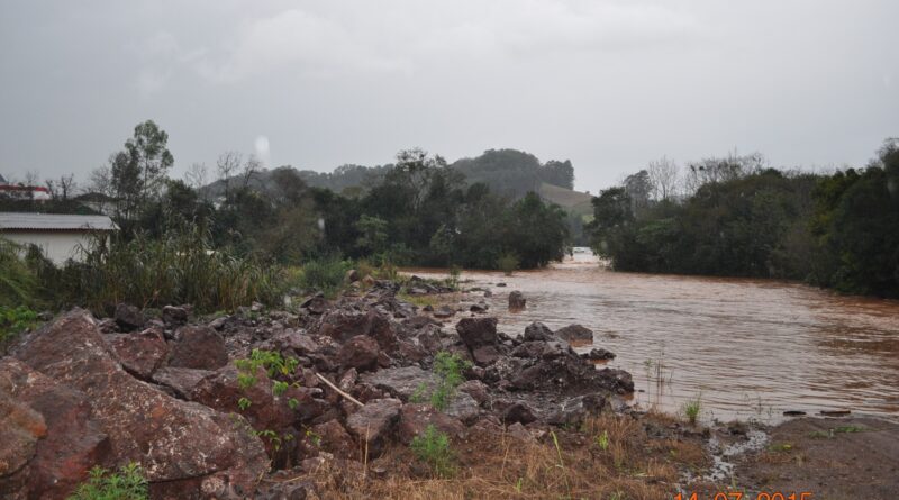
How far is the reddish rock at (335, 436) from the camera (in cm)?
494.5
